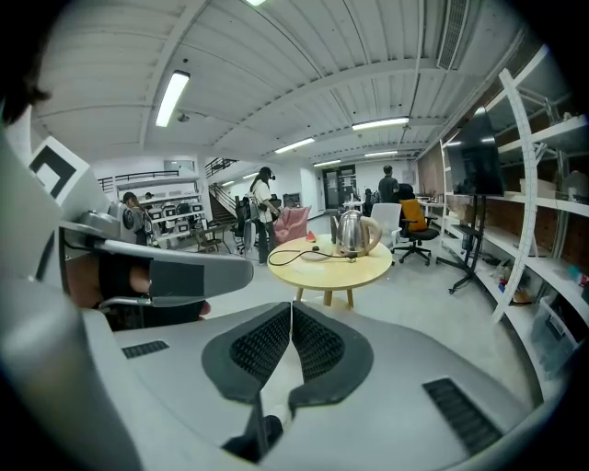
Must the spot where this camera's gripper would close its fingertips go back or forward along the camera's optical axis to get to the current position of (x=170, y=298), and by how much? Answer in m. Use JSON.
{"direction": "back", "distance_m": 0.046}

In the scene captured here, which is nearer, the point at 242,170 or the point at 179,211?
the point at 179,211

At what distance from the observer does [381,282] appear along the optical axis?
1406 mm

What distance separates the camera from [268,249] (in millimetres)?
2293

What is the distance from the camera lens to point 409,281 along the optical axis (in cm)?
130.7

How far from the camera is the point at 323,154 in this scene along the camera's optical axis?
5.113 m

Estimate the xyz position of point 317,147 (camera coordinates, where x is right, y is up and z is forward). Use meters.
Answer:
(0.885, 3.077, 4.487)

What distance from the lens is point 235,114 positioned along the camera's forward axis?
84.71 inches

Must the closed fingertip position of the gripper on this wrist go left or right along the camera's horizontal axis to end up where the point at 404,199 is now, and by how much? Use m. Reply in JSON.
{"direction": "right", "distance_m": 1.765}

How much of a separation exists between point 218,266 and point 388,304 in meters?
1.535

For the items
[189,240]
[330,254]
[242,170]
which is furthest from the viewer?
[242,170]

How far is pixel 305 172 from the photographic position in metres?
5.247

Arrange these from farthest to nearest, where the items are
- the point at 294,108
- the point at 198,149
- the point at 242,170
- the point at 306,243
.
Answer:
the point at 242,170 > the point at 198,149 > the point at 294,108 > the point at 306,243

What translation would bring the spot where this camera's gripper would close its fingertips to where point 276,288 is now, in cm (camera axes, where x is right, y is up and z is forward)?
(-19.5, -61.4, 149.6)

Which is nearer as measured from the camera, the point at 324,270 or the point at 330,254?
the point at 324,270

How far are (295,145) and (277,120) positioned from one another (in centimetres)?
82.4

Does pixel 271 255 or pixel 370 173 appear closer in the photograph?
pixel 271 255

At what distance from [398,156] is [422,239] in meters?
4.782

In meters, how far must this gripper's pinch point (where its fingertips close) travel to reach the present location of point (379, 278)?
0.433

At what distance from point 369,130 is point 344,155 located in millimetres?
1765

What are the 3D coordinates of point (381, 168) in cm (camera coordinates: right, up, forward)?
(340.2, 249.0, 455.3)

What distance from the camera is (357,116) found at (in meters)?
2.512

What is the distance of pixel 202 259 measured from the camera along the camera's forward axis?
77 mm

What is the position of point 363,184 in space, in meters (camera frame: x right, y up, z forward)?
(2.782, 1.923, 4.961)

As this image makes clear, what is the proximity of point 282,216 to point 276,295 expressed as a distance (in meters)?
1.609

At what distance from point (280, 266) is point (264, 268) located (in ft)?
5.438

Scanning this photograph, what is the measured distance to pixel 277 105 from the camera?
76.59 inches
